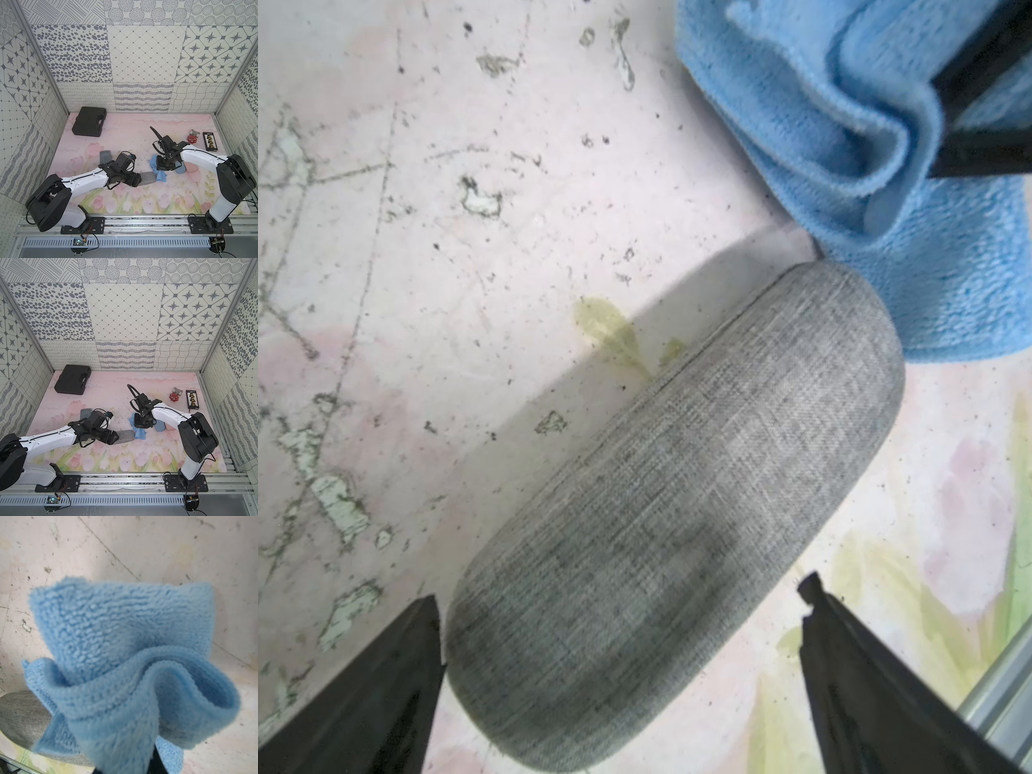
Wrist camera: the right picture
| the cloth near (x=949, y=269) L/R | Right. |
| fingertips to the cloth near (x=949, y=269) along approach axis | 70 mm. |
